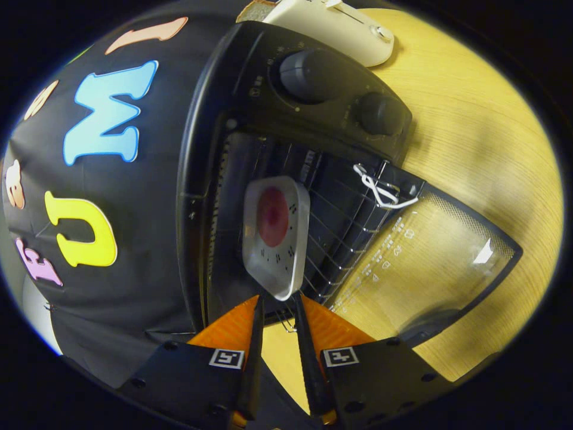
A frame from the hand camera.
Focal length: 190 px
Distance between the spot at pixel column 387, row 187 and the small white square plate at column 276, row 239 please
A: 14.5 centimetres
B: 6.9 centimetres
A
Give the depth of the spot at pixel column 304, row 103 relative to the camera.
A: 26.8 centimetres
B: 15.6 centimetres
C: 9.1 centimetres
C
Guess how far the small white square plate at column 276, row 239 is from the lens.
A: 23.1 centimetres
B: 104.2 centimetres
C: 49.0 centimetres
A
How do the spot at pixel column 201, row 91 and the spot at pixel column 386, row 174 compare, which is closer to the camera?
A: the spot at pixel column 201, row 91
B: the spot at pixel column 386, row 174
A
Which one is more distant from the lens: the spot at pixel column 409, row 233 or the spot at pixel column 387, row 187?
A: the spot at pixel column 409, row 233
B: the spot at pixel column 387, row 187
A
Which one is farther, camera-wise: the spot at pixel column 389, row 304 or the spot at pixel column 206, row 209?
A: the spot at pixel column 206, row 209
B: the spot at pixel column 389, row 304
B
